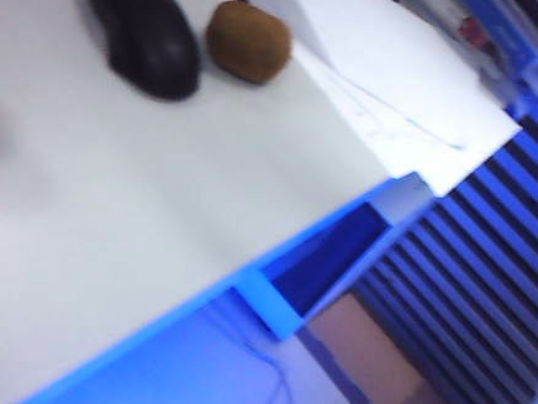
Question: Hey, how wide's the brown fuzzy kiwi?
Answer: 64 mm

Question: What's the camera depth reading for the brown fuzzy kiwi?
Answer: 429 mm

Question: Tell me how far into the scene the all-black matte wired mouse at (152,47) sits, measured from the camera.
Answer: 388 mm

